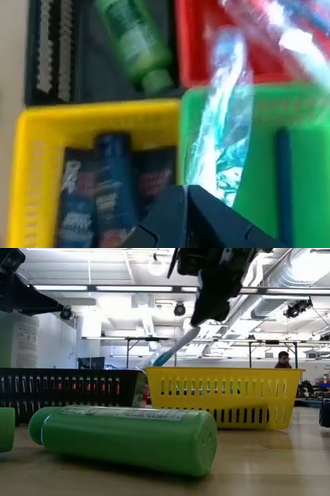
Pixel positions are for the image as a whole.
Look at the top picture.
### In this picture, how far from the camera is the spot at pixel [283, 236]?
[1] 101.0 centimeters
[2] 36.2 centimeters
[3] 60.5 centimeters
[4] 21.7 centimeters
4

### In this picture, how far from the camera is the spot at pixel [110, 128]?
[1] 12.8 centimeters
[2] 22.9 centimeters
2

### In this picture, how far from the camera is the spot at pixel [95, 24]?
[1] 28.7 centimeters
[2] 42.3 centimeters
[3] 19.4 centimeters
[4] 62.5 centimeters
1

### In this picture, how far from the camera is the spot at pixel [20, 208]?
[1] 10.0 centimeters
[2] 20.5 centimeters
2

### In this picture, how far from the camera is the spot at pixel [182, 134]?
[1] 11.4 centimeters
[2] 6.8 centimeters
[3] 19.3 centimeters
3

